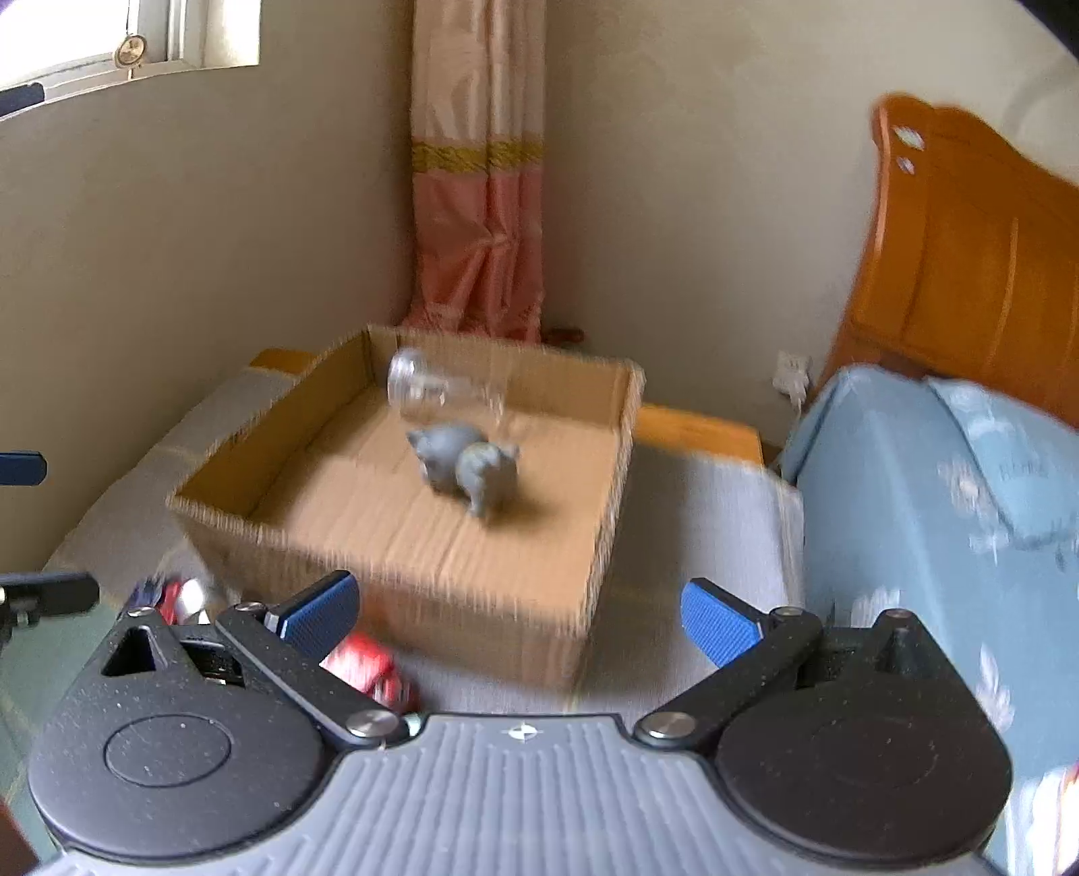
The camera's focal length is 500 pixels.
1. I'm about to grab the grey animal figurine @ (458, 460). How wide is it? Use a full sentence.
The span of the grey animal figurine @ (458, 460) from edge to edge is 4.8 cm.
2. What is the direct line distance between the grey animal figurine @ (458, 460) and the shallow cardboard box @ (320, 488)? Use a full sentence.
The distance from the grey animal figurine @ (458, 460) to the shallow cardboard box @ (320, 488) is 10.8 cm.
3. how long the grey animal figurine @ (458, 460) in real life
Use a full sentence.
Based on the photo, the length of the grey animal figurine @ (458, 460) is estimated at 8.2 cm.
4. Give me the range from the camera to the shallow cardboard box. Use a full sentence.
Relative to the camera, the shallow cardboard box sits at a depth of 34.4 cm.
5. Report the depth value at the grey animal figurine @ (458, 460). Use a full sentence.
The grey animal figurine @ (458, 460) is at a depth of 32.6 cm.
